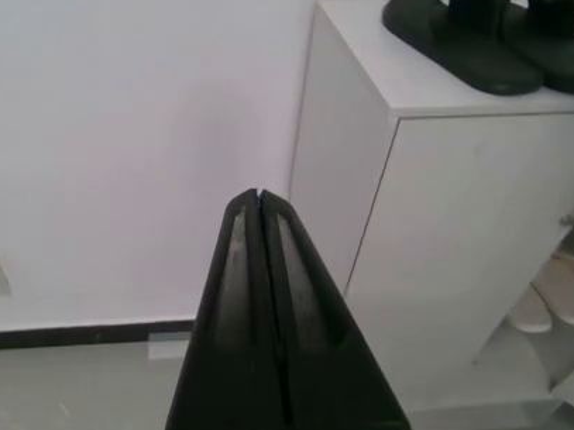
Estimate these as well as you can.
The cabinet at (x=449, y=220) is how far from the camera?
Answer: That's 45.5 cm.
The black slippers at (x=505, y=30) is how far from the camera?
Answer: That's 45.3 cm.
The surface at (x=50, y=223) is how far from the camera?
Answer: That's 67.1 cm.
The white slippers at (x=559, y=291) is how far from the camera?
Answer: That's 75.4 cm.
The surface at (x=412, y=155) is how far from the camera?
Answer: That's 38.6 cm.
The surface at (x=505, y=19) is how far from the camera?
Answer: That's 47.2 cm.
